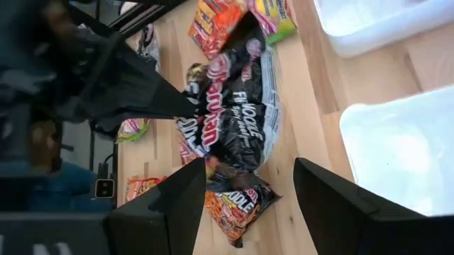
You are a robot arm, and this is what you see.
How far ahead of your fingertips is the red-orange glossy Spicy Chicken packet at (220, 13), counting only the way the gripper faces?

37.7 centimetres from the fingertips.

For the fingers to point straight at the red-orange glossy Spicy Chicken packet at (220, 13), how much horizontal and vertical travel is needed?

About 3.2 centimetres left and 10.7 centimetres up.

